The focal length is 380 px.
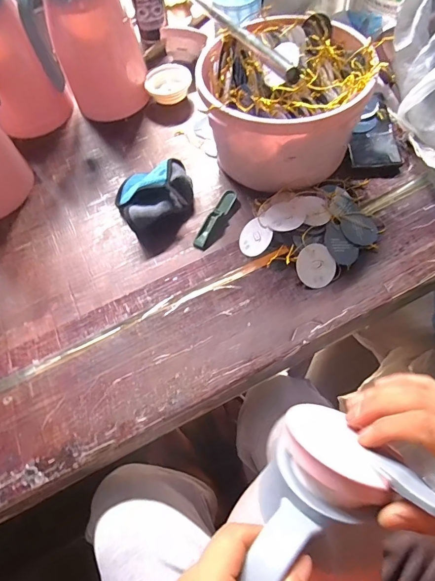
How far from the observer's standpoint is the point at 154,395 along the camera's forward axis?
0.428 m

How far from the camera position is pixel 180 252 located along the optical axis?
0.518 meters

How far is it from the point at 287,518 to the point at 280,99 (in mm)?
445

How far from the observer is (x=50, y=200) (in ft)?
1.951

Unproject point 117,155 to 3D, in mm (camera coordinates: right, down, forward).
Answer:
(-167, -225, 633)

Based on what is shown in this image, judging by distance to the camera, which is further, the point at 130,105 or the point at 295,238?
the point at 130,105

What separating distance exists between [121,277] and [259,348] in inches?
8.23

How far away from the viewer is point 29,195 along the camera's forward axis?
603 mm

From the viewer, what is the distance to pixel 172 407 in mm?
418

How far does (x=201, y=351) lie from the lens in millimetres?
447

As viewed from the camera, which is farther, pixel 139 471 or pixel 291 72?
pixel 139 471

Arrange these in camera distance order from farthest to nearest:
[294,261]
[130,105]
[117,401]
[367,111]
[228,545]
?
[130,105] > [367,111] > [294,261] > [117,401] > [228,545]

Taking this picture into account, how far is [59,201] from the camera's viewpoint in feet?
1.942

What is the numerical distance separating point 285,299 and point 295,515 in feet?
0.854

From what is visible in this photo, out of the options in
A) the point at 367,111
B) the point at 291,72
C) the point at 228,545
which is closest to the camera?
the point at 228,545

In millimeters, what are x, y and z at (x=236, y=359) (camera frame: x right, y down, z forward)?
(23, 80, 439)

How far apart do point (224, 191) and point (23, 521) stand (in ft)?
4.115

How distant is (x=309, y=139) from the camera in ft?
1.508

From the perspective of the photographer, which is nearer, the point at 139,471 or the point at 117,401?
the point at 117,401

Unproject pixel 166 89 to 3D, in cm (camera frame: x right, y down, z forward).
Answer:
(-9.0, -35.3, 66.8)

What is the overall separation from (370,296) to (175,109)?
0.457 metres

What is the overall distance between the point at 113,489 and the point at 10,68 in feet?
2.050

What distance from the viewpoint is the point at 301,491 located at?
26.2cm
